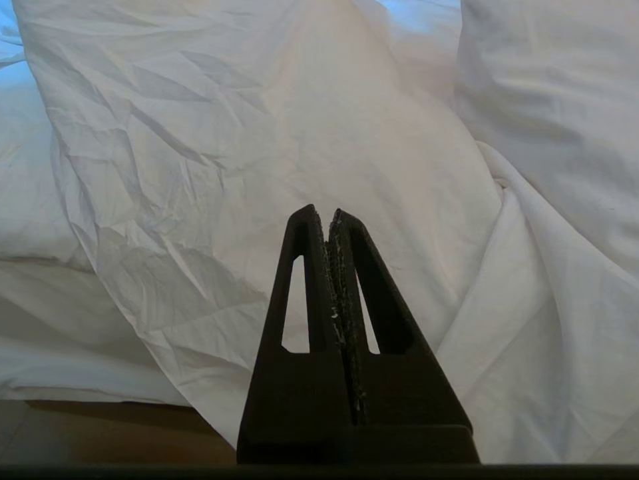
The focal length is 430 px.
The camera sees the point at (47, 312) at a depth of 17.3 inches.
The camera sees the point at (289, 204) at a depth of 11.6 inches.
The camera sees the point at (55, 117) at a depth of 14.7 inches.
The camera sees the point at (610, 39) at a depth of 11.4 inches.
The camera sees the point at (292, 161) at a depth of 11.8 inches.
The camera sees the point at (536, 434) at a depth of 10.2 inches.
